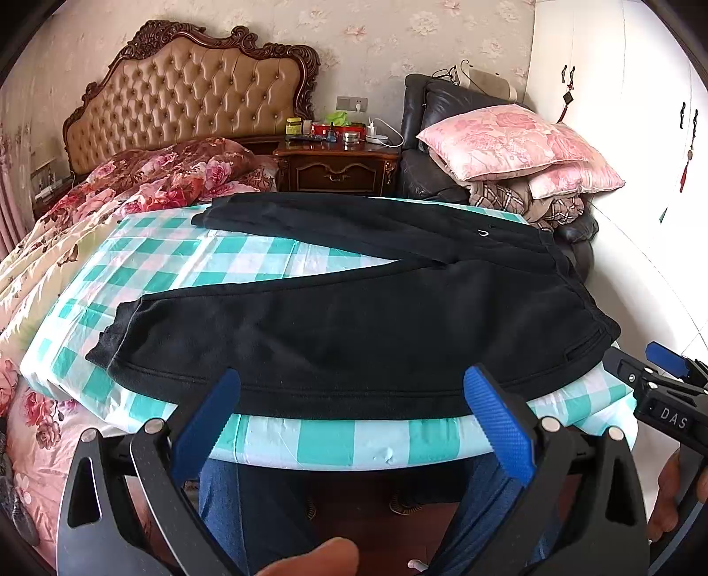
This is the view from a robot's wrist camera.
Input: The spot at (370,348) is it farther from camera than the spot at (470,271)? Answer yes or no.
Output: no
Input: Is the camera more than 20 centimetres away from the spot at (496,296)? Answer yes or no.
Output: yes
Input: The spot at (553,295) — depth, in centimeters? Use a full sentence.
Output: Looking through the camera, the spot at (553,295) is about 38 centimetres away.
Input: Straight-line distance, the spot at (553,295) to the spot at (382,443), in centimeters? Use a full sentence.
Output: As the crow flies, the spot at (553,295) to the spot at (382,443) is 37 centimetres.
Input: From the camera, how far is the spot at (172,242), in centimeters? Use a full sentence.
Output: Looking through the camera, the spot at (172,242) is about 51 centimetres away.
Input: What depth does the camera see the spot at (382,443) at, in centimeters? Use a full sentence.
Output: The z-distance from the camera to the spot at (382,443) is 25 centimetres.
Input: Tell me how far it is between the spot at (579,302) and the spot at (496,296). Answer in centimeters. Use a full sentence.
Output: The estimated distance from the spot at (496,296) to the spot at (579,302) is 19 centimetres.
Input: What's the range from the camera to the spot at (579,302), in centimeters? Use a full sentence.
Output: Seen from the camera, the spot at (579,302) lies at a depth of 37 centimetres.
